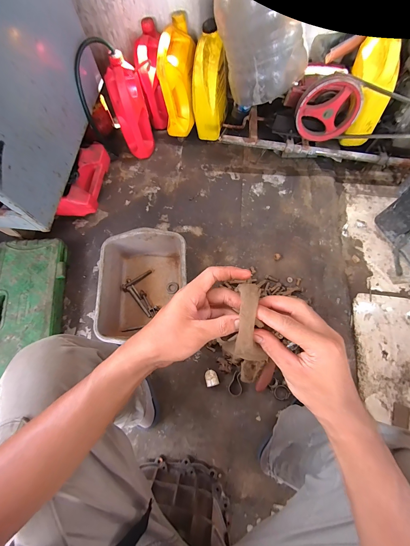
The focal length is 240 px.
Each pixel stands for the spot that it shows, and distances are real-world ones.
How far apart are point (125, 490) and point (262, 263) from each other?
683 millimetres

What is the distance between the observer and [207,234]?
2.921ft

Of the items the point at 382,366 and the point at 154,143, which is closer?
the point at 382,366

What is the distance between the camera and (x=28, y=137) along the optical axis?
23.60 inches

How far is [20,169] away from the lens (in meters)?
0.584

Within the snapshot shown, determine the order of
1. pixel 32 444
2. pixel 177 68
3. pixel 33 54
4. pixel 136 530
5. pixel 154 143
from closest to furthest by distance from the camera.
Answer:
pixel 32 444
pixel 136 530
pixel 33 54
pixel 177 68
pixel 154 143

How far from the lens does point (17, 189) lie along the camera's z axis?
580 mm

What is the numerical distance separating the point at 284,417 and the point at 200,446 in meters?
0.259

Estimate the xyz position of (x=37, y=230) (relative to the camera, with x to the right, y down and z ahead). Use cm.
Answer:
(-48.3, -12.3, 69.3)

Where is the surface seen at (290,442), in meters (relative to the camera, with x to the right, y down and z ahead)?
(0.177, 0.352, 0.499)

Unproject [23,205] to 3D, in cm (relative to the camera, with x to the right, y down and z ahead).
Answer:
(-45.6, -17.0, 60.6)

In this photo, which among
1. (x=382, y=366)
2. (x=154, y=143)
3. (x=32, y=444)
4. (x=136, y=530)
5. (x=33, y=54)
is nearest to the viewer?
(x=32, y=444)

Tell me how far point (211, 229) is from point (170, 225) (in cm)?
15.3

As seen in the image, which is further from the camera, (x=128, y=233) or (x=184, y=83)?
(x=184, y=83)

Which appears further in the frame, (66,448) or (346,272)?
(346,272)

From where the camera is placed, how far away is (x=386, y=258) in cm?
85.2

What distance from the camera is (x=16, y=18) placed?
0.529m

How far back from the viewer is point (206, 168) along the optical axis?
98.8 cm

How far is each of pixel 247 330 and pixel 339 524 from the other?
269 millimetres

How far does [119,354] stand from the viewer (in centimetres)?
25.3

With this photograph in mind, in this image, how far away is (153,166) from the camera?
3.282 ft

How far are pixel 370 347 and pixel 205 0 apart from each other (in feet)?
4.041

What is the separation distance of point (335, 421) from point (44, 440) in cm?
27.6
